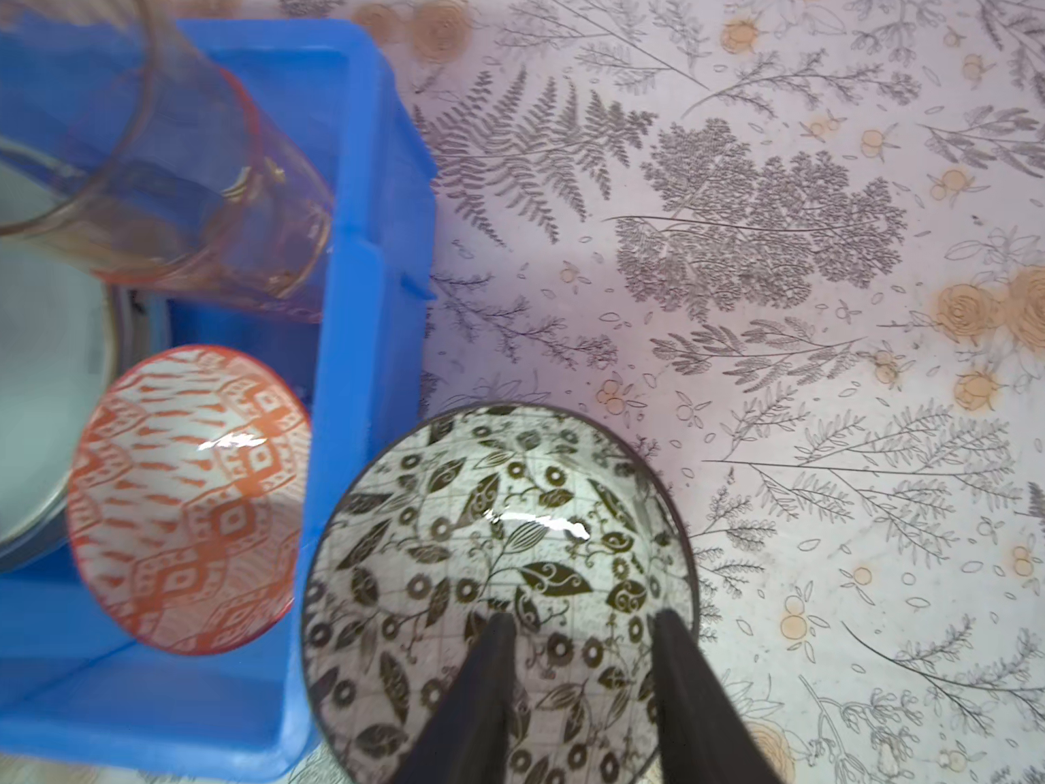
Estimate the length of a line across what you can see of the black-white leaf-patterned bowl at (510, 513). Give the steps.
Physical size ≈ 11.7 cm
Opposite edges: (305, 596), (698, 605)
Size in the image = √((698 - 305)² + (605 - 596)²) = 393 px
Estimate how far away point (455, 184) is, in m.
0.265
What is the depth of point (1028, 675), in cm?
22.5
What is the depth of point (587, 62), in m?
0.267
